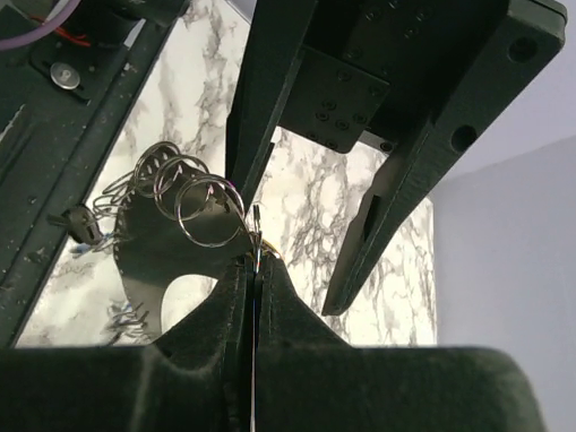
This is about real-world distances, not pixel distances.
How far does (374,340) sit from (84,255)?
0.487m

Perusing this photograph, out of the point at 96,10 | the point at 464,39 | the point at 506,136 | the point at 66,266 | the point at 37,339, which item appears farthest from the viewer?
the point at 506,136

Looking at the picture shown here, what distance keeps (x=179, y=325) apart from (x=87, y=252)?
0.390 metres

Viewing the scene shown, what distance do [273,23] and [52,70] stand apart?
0.398 m

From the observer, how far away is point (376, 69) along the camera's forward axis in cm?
17.0

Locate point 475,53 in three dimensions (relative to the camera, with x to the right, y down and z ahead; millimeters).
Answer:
(61, -52, 143)

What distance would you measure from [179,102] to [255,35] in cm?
45.5

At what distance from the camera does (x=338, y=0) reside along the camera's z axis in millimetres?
154

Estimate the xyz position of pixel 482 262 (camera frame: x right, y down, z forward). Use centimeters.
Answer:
(39.5, 9.5, 90.7)

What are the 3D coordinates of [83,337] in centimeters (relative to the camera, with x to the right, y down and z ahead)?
(-19.1, 11.3, 40.8)

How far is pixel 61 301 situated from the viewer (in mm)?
404

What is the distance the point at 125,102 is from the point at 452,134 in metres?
0.453

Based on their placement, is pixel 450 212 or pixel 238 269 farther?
pixel 450 212

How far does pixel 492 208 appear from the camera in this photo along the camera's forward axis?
3.123 feet

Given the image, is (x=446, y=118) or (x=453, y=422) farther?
(x=446, y=118)

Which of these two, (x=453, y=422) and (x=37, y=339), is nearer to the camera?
(x=453, y=422)

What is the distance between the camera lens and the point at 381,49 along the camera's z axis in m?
0.162

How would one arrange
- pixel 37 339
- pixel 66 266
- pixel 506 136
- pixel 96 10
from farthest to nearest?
pixel 506 136
pixel 96 10
pixel 66 266
pixel 37 339

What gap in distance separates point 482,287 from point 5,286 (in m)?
0.810

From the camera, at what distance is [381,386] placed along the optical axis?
0.102 feet

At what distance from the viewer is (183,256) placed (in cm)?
16.8

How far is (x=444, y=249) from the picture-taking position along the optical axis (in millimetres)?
992

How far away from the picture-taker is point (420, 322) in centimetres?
86.0
